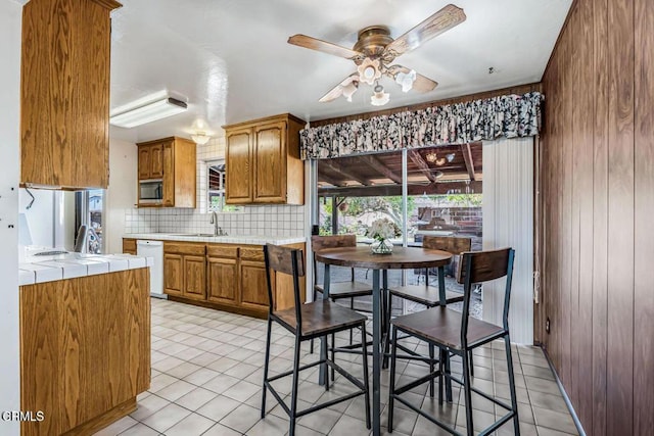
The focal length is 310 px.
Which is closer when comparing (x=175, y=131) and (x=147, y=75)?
(x=147, y=75)

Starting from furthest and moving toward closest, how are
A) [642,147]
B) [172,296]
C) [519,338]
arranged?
[172,296]
[519,338]
[642,147]

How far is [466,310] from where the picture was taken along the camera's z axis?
4.66ft

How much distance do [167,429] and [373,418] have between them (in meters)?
1.12

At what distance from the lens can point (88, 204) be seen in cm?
487

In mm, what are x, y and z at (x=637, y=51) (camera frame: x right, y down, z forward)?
(1093, -587, 1100)

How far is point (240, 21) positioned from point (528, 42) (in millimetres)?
1922

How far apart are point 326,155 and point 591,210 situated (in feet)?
8.50

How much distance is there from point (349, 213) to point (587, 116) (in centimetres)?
253

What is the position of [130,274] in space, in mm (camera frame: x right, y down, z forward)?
(-1148, 328, 1820)

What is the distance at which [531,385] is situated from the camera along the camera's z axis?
2.15 meters

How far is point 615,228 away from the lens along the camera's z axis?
1254 mm

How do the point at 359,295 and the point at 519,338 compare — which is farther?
the point at 519,338

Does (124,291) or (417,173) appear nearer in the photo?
(124,291)

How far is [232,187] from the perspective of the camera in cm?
408

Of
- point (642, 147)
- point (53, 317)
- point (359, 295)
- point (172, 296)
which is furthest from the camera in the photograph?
point (172, 296)

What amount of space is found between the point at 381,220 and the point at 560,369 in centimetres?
156

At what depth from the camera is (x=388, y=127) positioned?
328cm

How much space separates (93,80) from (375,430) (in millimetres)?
2364

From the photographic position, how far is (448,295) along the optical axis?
7.48 feet

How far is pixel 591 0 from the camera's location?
5.04ft

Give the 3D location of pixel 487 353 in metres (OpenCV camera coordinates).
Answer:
(1.37, 1.16, 2.66)

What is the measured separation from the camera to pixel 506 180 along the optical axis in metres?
2.89
